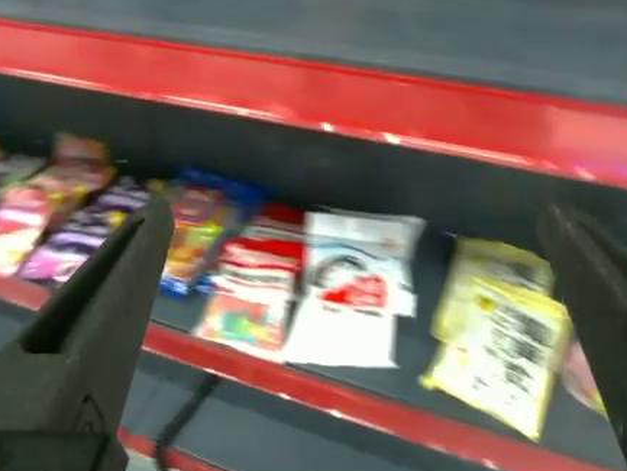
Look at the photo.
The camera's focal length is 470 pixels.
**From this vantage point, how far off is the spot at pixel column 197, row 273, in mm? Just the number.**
699

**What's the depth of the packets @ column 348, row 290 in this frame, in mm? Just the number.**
643

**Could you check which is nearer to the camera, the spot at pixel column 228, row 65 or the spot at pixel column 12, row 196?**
spot at pixel column 228, row 65

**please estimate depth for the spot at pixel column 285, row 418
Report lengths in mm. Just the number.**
977

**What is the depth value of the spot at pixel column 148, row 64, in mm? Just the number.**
334

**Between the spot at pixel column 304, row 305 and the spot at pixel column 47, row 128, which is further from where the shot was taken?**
spot at pixel column 47, row 128

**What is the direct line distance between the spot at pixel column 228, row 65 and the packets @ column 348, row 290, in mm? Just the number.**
394

